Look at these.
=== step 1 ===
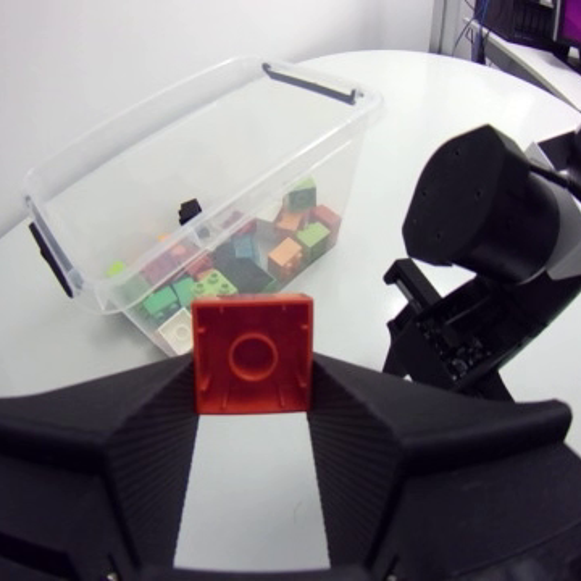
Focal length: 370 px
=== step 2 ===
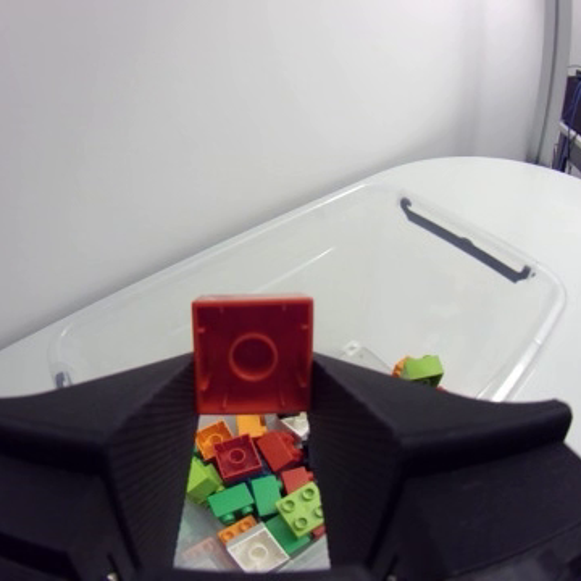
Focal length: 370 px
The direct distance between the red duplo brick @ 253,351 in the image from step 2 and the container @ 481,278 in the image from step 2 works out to 21.6 cm.
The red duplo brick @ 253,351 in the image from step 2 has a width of 3.2 cm.
